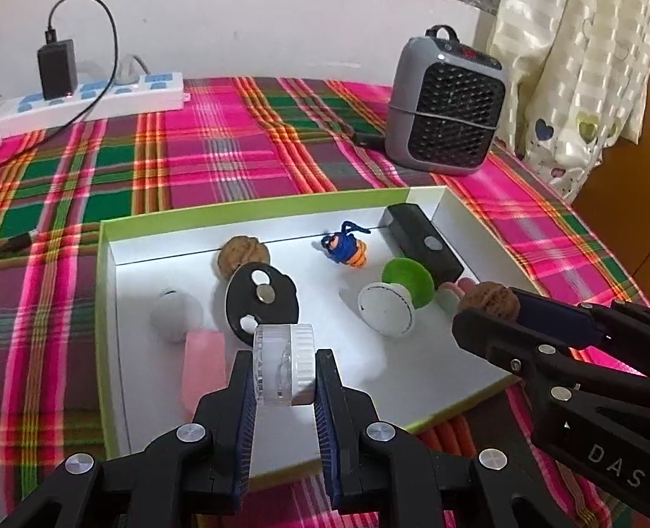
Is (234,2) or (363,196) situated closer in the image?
(363,196)

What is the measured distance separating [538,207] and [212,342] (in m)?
0.382

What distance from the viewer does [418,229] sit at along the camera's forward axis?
0.788 feet

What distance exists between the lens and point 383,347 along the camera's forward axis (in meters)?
0.196

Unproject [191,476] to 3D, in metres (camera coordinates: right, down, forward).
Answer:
(-0.026, 0.044, 0.063)

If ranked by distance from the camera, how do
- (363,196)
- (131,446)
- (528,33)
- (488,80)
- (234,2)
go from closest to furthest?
1. (131,446)
2. (363,196)
3. (488,80)
4. (234,2)
5. (528,33)

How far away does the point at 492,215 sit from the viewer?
1.068 ft

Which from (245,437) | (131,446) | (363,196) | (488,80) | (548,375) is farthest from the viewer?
(488,80)

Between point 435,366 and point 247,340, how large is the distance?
10.4cm

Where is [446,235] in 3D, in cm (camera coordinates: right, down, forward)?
(9.4, -2.2, 27.4)

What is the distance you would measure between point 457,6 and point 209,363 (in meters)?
0.753

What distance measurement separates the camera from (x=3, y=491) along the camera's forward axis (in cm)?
9.1

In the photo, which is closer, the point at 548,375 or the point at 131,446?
the point at 548,375

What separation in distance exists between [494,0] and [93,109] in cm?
75.8

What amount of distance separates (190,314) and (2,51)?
1.907 feet

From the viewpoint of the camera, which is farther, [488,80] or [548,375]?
[488,80]

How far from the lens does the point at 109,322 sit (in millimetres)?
151

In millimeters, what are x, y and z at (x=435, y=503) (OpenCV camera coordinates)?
(22, 44, 56)

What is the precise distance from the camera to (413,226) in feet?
0.793

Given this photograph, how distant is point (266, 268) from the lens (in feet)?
0.619

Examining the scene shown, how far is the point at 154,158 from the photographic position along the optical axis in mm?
283

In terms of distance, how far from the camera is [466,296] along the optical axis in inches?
6.36

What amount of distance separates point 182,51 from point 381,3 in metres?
0.349
